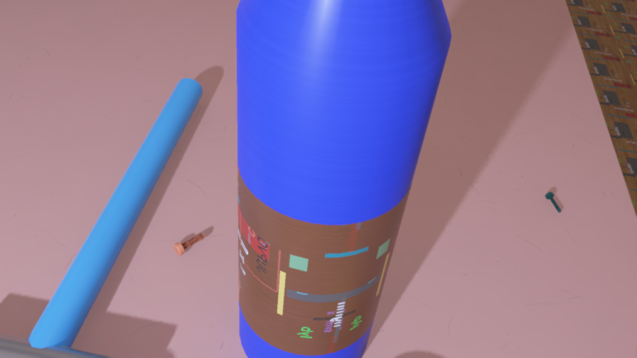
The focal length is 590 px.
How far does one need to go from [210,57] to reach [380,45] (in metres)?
0.446

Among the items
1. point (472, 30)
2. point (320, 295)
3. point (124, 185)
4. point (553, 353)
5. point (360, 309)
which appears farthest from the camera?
point (472, 30)

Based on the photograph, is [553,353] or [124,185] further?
[124,185]

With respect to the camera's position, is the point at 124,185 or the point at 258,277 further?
the point at 124,185

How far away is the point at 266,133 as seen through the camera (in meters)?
0.242

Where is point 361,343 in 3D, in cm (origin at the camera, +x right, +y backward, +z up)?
(2.6, -36.6, -10.1)

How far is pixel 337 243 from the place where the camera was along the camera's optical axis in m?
0.275

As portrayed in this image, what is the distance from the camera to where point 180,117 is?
51.8 centimetres

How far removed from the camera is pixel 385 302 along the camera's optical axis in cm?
42.4

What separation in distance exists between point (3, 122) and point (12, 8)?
20.5cm

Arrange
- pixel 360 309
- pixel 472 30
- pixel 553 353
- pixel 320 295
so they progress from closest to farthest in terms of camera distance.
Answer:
pixel 320 295, pixel 360 309, pixel 553 353, pixel 472 30

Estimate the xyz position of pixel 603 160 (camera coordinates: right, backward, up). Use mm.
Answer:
(270, -561, 18)

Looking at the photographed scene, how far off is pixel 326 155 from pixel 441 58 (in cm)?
5.8

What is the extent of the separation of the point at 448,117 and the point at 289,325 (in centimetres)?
33.1

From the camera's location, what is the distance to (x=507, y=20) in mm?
744

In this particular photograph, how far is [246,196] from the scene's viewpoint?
28.3 cm

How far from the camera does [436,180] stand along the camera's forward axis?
52.1cm

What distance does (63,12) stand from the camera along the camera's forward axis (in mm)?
665

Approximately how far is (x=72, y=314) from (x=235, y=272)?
113mm

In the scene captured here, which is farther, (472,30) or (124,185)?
(472,30)

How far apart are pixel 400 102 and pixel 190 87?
35.8cm

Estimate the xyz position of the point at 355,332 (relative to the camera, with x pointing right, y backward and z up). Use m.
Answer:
(0.021, -0.343, -0.089)

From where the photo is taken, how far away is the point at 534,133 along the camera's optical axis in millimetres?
582
